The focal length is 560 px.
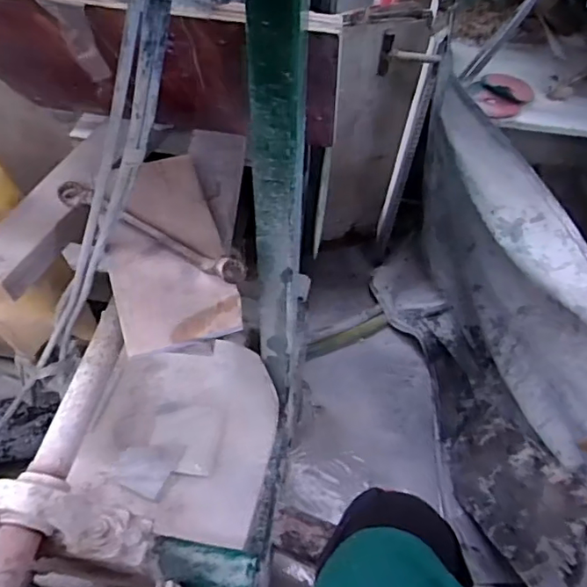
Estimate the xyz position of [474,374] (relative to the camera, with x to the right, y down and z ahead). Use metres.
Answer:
(0.441, 0.196, 1.363)

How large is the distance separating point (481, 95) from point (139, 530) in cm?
85.7

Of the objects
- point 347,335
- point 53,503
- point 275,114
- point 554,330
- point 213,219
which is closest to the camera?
point 275,114

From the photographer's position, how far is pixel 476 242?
1.045 meters

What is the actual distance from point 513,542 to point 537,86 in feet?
2.870

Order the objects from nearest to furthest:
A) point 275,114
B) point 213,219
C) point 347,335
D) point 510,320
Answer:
point 275,114
point 213,219
point 510,320
point 347,335

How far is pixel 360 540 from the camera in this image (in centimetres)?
49.9

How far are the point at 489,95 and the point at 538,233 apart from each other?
0.264 m

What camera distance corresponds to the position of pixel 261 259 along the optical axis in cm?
66.2

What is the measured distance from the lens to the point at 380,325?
156.5cm

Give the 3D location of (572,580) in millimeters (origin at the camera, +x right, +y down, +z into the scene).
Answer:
(459, 470, 936)

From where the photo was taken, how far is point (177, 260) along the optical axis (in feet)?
2.053

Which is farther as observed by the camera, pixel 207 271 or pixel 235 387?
pixel 235 387

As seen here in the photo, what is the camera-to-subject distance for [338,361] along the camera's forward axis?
5.041 feet

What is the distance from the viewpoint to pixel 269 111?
19.02 inches

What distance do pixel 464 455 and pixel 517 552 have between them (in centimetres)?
25.6

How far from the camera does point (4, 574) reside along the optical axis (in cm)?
56.4

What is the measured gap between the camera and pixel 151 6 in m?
0.382

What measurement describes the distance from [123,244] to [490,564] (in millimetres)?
1005

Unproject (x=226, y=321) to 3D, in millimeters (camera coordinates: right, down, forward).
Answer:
(-71, 28, 596)

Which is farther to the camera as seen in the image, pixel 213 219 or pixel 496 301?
pixel 496 301

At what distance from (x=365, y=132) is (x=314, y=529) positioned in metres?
0.873

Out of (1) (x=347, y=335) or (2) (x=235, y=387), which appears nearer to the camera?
(2) (x=235, y=387)
